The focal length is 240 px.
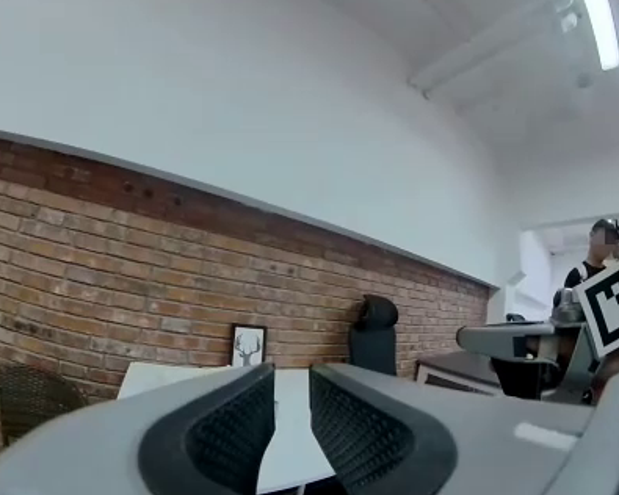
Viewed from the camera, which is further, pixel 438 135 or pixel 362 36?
pixel 438 135

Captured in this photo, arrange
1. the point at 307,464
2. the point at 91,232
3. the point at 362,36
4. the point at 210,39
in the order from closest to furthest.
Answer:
the point at 307,464 → the point at 91,232 → the point at 210,39 → the point at 362,36

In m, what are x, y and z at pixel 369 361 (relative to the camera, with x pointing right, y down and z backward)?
(0.287, 0.537, -1.044)

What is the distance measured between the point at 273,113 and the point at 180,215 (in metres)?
0.58

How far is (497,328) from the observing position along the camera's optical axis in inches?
7.66

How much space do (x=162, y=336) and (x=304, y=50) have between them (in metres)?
1.55

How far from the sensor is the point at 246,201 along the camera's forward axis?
2.949 ft

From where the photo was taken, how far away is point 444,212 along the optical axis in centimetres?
160.4

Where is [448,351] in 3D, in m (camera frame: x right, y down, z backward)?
(1.198, 0.879, -1.776)

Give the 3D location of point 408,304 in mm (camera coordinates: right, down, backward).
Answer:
(663, 380, -1506)

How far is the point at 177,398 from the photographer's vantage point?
0.222 ft

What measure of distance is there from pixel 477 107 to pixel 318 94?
6.919 feet

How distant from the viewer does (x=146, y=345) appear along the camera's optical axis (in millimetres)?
721

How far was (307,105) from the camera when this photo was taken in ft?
3.42

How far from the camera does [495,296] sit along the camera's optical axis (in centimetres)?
229.3

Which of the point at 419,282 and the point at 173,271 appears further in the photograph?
the point at 419,282

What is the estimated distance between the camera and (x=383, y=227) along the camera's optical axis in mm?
1221

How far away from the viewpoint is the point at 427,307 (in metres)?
1.63

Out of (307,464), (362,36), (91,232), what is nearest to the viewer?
(307,464)

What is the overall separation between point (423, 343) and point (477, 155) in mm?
2066

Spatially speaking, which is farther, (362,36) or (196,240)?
(362,36)

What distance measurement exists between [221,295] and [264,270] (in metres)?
0.21

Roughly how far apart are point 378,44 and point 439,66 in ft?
1.65
